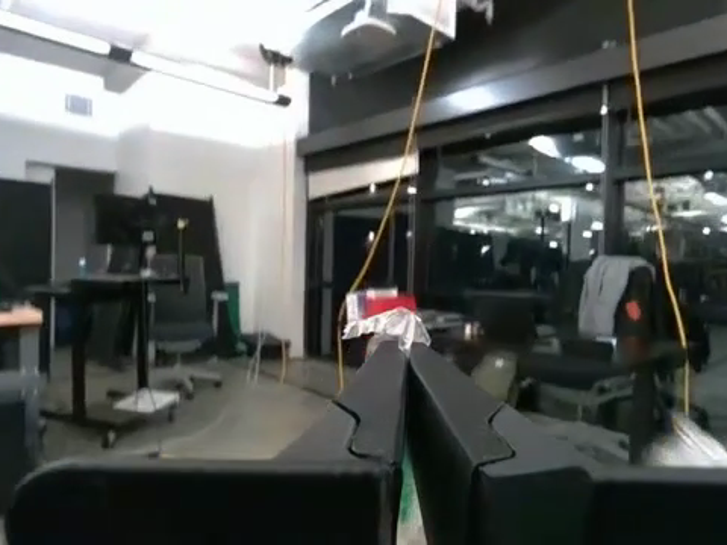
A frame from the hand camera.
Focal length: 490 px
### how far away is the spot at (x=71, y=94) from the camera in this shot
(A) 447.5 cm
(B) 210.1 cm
(A) 447.5 cm

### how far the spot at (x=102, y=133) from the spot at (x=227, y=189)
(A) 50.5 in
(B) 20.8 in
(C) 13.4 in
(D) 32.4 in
(A) 50.5 in

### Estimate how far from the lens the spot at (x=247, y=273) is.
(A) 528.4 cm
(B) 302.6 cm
(A) 528.4 cm

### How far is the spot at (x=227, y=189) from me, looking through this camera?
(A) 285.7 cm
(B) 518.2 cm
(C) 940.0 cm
(B) 518.2 cm

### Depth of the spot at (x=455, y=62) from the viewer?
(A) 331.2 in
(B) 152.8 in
(B) 152.8 in

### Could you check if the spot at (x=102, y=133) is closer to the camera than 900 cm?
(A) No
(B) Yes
(B) Yes

